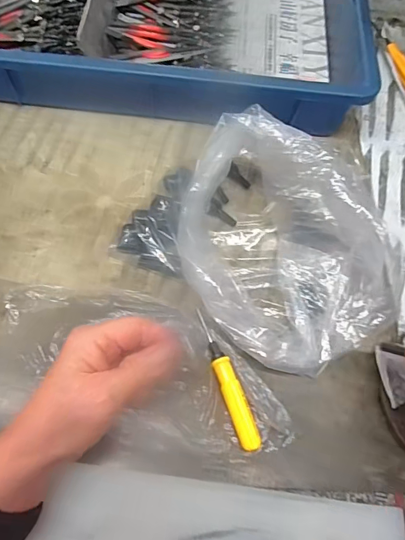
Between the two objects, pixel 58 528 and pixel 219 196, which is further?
pixel 219 196

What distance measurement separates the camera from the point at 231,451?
31.5cm

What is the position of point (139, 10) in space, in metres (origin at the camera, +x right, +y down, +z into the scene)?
(-0.071, -0.291, 0.447)

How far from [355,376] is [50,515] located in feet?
0.82

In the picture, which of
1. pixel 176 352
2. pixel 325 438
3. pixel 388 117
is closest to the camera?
pixel 176 352

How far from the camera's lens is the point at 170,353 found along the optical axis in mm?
268

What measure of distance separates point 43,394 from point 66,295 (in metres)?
0.10

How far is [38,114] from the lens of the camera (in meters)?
0.44

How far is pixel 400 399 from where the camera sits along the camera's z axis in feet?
1.12

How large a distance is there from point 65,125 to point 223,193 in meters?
0.19

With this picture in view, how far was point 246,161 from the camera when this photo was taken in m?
0.41

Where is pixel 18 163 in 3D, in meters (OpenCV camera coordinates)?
(-0.192, -0.111, 0.413)

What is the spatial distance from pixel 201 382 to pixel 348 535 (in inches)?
5.45

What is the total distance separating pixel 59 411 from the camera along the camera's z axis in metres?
0.23

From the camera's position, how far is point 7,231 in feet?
1.24

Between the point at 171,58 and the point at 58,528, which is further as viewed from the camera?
the point at 171,58

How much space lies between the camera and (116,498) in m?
0.29

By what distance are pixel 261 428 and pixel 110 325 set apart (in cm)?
14.7

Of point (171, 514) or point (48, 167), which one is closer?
point (171, 514)

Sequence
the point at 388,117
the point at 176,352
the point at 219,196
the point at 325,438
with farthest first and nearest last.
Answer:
the point at 388,117 > the point at 219,196 > the point at 325,438 > the point at 176,352

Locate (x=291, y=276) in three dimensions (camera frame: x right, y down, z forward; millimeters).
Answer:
(78, 5, 373)

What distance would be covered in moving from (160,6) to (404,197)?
33.2 cm

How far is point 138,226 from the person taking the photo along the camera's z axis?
366 millimetres
